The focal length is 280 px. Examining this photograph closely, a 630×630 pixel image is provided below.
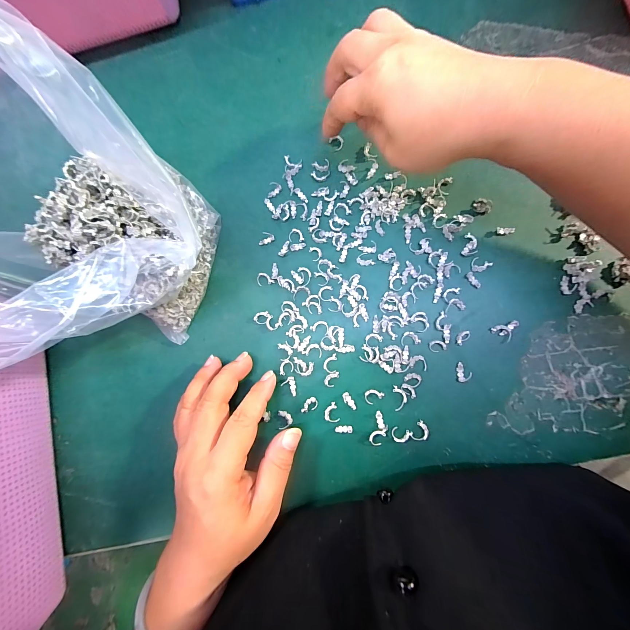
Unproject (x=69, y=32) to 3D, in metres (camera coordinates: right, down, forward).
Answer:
(-0.227, -0.261, 0.256)

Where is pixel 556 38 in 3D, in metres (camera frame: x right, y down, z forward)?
(0.205, -0.234, 0.235)

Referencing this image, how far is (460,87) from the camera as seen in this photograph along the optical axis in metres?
0.144

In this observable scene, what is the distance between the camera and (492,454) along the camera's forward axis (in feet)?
0.677

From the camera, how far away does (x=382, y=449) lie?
21.4 centimetres

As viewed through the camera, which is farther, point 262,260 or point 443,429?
point 262,260

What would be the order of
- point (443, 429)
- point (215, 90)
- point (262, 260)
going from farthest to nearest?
point (215, 90) → point (262, 260) → point (443, 429)

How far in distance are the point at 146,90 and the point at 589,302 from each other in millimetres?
439

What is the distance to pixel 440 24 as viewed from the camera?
24.8cm

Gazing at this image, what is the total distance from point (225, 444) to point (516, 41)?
0.401 meters

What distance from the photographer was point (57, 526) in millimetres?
221

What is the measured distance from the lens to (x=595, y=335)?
208 mm

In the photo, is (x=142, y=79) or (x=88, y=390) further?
(x=142, y=79)

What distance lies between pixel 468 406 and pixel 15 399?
337mm

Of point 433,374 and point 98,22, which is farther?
point 98,22

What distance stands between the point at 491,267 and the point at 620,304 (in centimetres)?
9.6

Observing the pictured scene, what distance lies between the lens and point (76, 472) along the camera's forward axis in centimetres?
23.8

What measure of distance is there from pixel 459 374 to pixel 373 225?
138mm

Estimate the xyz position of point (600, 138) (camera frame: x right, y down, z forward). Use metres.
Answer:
(0.132, -0.082, 0.128)

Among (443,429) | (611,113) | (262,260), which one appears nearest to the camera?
(611,113)

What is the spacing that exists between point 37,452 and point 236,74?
14.67 inches

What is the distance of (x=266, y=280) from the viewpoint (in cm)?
23.9

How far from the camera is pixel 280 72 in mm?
263
